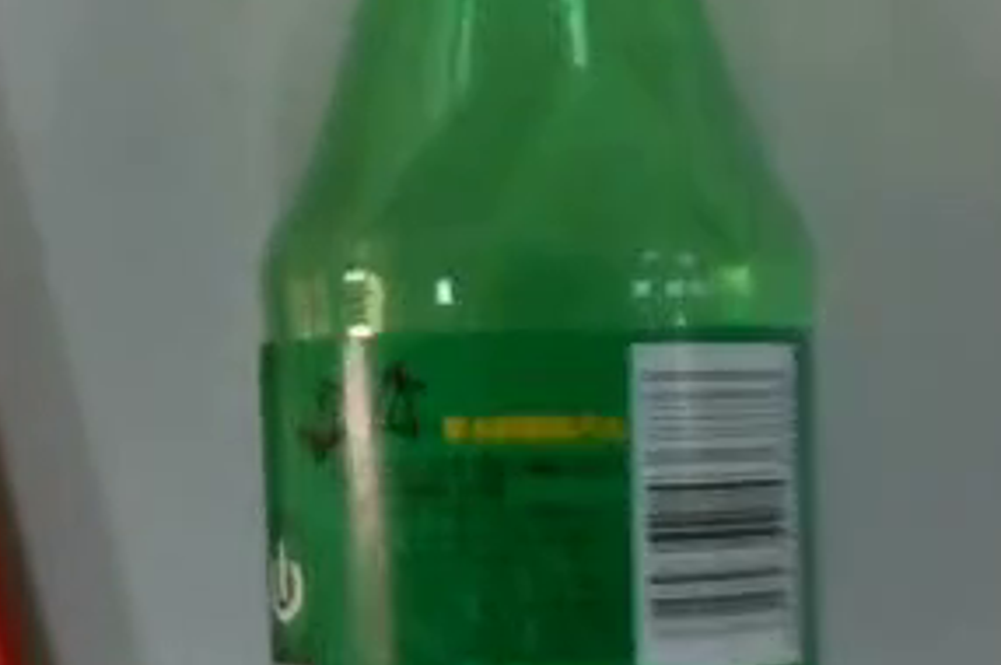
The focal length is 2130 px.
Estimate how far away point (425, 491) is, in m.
0.220
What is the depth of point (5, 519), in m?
0.283
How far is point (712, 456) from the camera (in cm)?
21.6
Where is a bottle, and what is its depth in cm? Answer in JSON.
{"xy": [540, 253], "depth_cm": 21.9}
